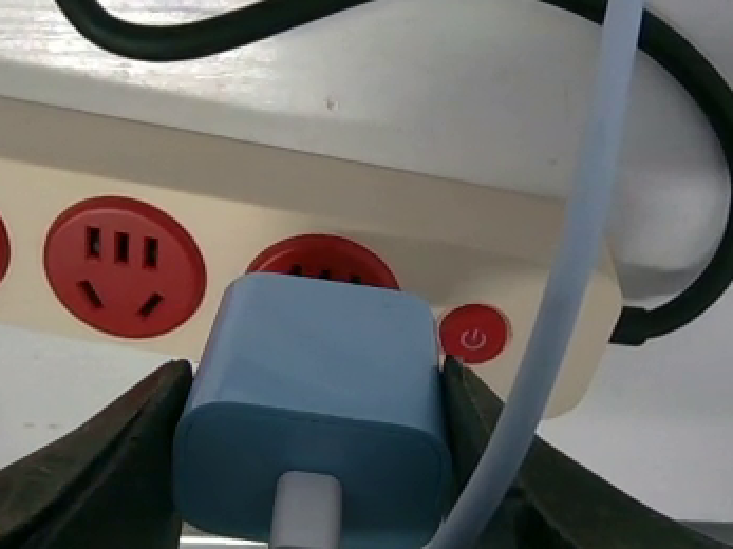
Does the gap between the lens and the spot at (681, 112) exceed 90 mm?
yes
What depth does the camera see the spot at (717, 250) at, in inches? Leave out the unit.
8.3
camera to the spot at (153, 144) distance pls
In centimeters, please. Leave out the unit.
19.2
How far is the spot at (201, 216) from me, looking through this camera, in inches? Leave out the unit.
7.1
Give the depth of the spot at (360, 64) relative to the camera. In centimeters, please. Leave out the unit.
19.0
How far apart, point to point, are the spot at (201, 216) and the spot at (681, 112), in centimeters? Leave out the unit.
11.2
